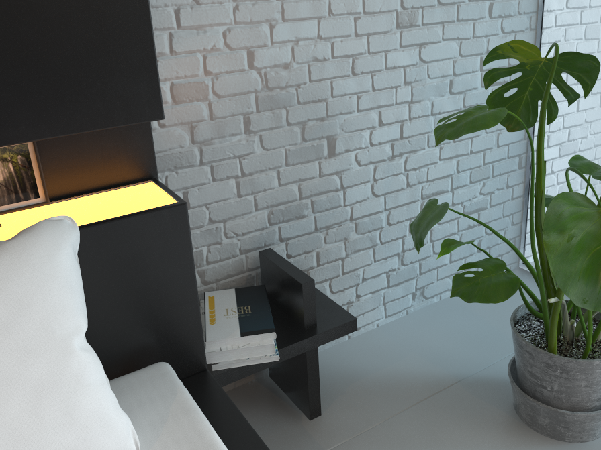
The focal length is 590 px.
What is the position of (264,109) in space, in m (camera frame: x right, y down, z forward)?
(-0.10, -0.33, 1.67)

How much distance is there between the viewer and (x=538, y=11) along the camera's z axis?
2.13 meters

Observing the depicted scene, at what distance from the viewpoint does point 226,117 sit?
162 centimetres

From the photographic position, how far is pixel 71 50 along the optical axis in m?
1.19

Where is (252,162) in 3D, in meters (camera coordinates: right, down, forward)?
(-0.14, -0.18, 1.70)

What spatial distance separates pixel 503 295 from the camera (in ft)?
5.18

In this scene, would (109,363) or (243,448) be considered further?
(109,363)

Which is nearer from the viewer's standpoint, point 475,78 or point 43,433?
point 43,433

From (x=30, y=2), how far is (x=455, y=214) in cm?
162

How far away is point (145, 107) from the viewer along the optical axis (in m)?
1.30

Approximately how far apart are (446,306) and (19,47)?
5.69 ft

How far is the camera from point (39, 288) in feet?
3.35

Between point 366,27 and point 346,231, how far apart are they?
2.16ft

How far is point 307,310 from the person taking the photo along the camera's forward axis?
64.6 inches

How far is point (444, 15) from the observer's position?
191 centimetres

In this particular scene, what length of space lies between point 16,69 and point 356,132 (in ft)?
3.38

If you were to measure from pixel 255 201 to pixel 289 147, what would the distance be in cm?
19

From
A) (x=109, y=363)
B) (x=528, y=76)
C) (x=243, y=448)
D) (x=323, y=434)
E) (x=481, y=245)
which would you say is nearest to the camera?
(x=243, y=448)

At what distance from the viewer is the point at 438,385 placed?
1886 millimetres

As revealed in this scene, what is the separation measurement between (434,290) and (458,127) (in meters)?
1.13

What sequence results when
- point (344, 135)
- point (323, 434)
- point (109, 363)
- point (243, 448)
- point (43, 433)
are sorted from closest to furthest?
point (43, 433) → point (243, 448) → point (109, 363) → point (323, 434) → point (344, 135)

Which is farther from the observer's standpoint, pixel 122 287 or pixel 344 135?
pixel 344 135

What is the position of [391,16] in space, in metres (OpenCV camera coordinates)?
(0.28, -0.65, 1.80)
